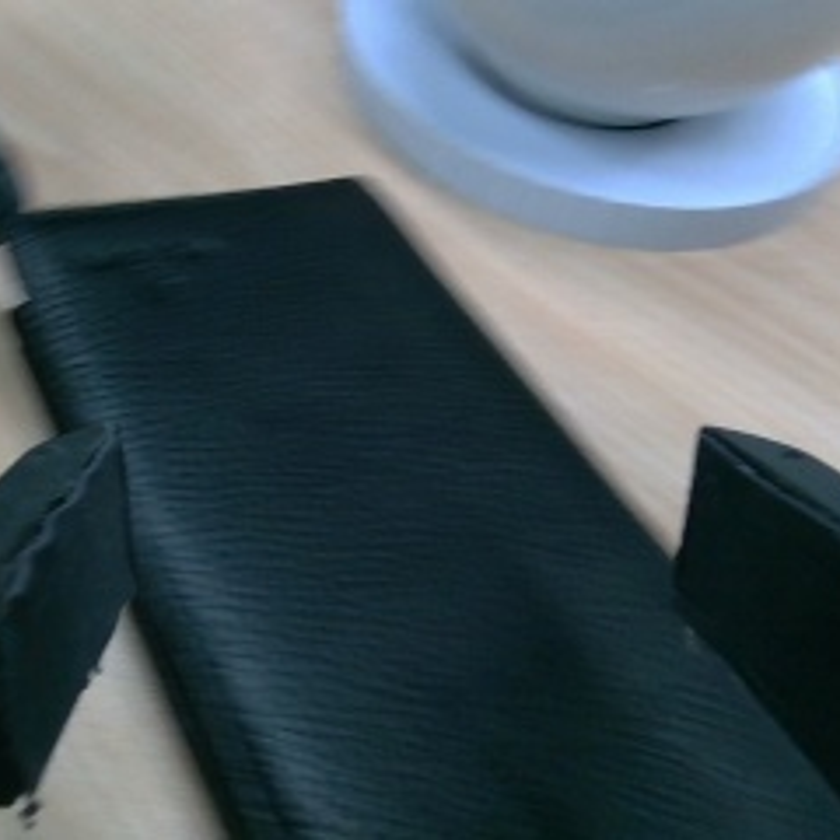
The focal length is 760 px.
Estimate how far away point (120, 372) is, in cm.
14.8
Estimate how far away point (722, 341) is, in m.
0.195
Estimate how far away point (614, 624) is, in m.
0.124
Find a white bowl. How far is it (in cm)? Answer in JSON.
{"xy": [614, 61], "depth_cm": 18.1}
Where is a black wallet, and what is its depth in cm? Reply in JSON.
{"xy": [446, 677], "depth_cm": 12.5}
